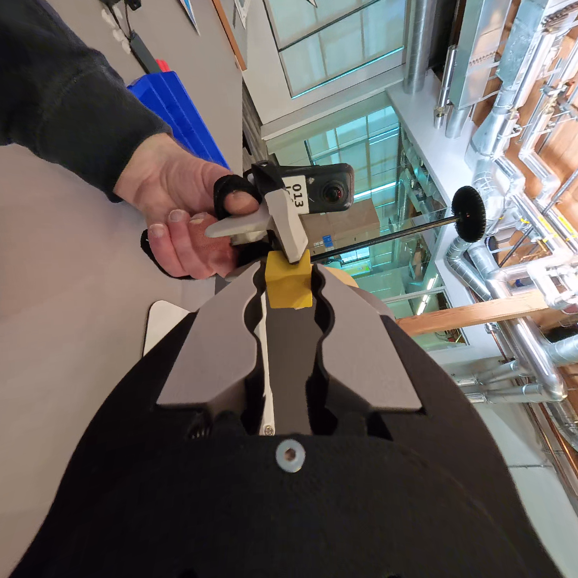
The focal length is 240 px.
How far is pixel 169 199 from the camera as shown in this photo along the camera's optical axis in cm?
21.2

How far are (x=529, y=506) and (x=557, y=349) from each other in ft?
7.956

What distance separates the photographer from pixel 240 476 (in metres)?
0.047

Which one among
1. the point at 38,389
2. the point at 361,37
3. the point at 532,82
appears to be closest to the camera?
the point at 38,389

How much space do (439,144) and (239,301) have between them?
4.543 meters

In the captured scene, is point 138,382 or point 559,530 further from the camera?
point 559,530

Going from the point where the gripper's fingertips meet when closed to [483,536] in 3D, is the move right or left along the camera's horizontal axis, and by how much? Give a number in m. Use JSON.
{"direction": "right", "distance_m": 0.031}

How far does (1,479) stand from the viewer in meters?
0.199

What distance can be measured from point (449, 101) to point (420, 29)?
1.069 m

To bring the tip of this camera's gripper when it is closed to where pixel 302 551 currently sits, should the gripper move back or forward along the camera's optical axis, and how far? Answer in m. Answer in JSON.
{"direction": "back", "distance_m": 0.114}

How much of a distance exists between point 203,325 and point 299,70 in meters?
5.735

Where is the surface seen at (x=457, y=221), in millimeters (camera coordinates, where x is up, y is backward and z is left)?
(500, -1785, -1237)

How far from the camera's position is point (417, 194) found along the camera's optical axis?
4.995 m

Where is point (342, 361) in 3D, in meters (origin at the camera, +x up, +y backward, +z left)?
(-0.022, -0.075, -0.016)

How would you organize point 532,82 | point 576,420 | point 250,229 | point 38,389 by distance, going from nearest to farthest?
point 250,229 < point 38,389 < point 532,82 < point 576,420

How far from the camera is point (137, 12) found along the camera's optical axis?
1.865 feet

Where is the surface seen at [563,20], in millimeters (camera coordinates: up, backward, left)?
(2012, -1818, -2058)

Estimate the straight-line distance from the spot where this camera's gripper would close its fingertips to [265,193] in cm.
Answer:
5.0

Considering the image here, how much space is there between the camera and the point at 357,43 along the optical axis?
4079mm

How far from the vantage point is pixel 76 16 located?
392 millimetres

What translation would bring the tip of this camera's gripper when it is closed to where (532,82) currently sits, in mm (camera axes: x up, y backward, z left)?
(1780, -1959, -2124)

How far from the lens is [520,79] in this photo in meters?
2.208

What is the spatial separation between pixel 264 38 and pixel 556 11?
3650mm

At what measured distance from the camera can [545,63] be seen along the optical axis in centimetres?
207.6

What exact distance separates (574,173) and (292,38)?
4309mm

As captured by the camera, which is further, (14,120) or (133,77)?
(133,77)

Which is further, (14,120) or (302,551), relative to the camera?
(14,120)
